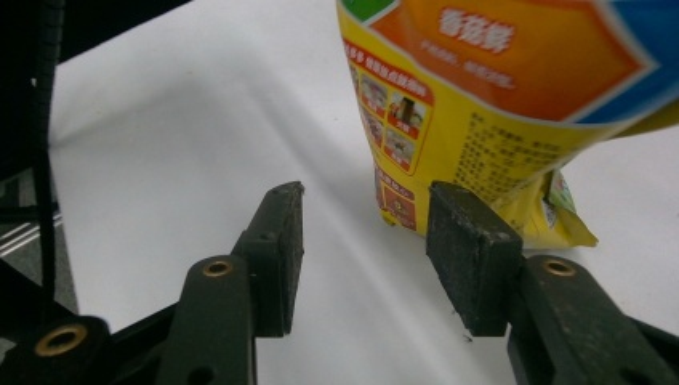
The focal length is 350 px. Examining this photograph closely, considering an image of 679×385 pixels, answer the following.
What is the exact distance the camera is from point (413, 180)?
0.12 m

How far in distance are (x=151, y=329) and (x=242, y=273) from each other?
0.02 m

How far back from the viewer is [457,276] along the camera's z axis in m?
0.08

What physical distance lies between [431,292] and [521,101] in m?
0.10

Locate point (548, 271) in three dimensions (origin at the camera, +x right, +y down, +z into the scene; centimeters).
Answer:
(4.0, 1.5, 6.6)

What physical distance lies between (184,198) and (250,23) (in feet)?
0.58

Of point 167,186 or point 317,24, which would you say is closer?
point 167,186

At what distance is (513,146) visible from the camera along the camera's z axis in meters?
0.09

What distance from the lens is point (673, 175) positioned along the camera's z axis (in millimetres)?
165

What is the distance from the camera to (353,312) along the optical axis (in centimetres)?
16.0

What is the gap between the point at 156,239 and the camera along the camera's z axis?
20.1 centimetres

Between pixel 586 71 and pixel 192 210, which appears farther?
pixel 192 210

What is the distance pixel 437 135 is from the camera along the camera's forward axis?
106mm

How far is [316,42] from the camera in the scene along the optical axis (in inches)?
10.68

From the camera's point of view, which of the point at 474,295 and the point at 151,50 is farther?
the point at 151,50

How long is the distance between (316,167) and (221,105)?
0.10 m

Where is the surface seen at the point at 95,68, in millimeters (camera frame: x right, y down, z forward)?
(-218, -113, 310)

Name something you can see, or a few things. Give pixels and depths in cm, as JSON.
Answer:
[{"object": "pouch", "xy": [495, 103], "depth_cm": 8.3}]
